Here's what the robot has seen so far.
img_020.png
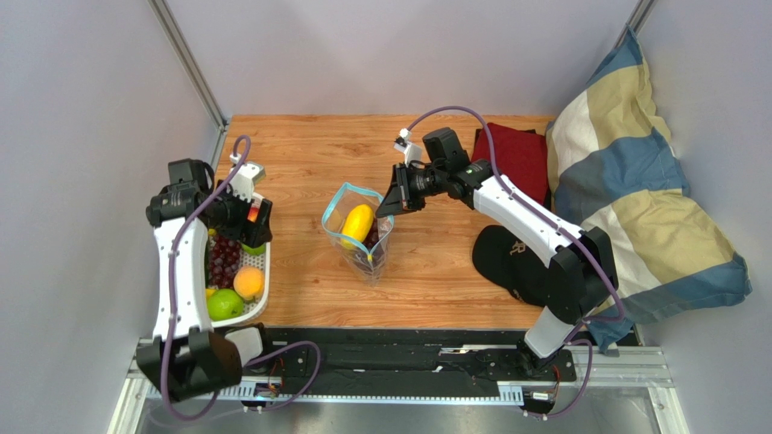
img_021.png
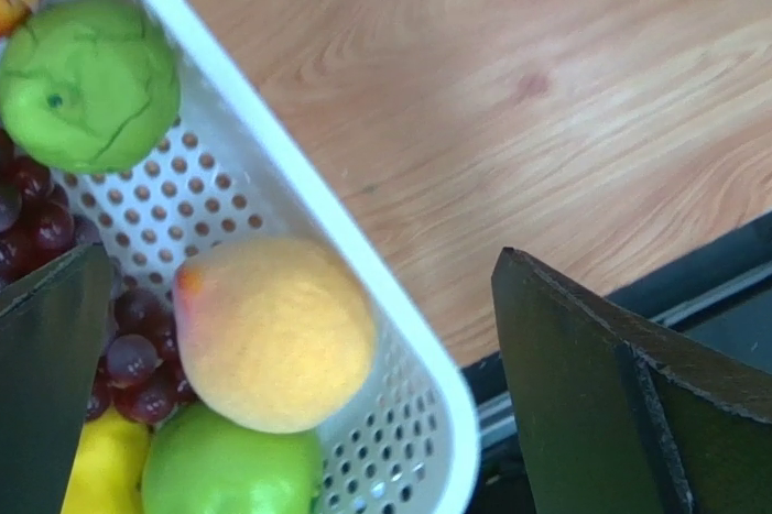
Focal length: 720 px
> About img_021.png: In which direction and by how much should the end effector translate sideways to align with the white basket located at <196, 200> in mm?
left: 50 mm
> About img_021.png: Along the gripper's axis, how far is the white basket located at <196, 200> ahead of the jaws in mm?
~121 mm
